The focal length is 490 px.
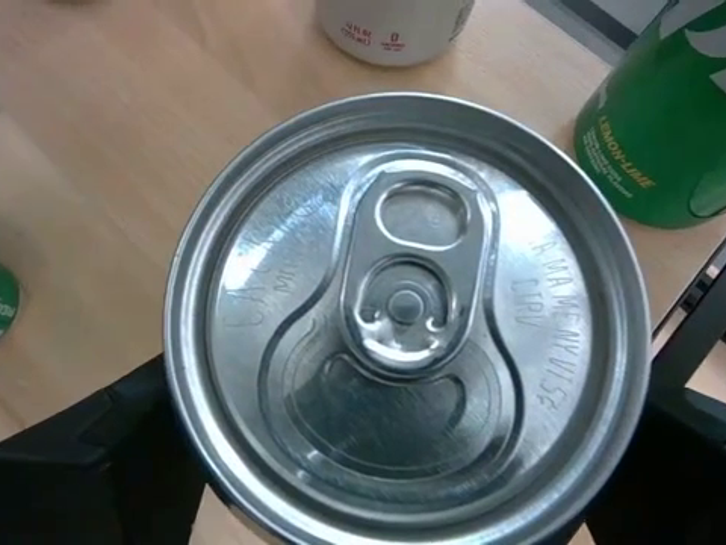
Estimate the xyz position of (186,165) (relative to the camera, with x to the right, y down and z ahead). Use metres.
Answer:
(-0.069, -0.042, 0.189)

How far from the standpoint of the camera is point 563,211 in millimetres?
76

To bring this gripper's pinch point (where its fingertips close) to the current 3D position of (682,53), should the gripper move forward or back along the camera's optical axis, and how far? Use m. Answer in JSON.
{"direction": "forward", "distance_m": 0.023}

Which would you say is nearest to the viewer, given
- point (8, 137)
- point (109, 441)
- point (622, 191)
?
point (109, 441)

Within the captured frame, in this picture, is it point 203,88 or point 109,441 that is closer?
point 109,441

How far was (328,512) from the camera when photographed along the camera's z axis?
63mm

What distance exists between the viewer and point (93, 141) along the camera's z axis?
190 mm

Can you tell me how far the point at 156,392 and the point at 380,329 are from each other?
0.04m

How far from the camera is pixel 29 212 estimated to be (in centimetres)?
32.8

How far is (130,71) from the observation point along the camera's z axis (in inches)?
7.82

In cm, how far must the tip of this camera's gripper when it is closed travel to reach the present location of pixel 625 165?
11.5

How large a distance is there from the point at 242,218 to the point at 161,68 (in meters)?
0.16

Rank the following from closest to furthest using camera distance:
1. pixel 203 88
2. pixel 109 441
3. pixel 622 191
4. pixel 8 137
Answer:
1. pixel 109 441
2. pixel 622 191
3. pixel 203 88
4. pixel 8 137

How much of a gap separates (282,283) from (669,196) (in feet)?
0.49

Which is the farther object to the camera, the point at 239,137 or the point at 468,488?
the point at 239,137

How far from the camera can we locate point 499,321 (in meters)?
0.07

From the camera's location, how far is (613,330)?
0.07 m

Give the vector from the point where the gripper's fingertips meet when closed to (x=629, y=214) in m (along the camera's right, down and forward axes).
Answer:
(0.092, -0.039, 0.073)

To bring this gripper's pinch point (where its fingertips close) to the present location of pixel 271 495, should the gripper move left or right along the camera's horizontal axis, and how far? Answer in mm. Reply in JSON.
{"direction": "left", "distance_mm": 18}

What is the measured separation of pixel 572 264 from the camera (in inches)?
2.90

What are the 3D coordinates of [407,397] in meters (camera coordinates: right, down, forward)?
(0.006, 0.017, 0.066)

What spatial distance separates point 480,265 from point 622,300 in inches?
0.86

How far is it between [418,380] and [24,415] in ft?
1.06

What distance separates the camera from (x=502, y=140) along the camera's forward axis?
77mm

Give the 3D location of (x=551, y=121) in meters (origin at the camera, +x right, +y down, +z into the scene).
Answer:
(0.077, -0.062, 0.203)

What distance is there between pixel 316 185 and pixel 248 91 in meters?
0.14

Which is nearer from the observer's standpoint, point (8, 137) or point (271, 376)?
point (271, 376)
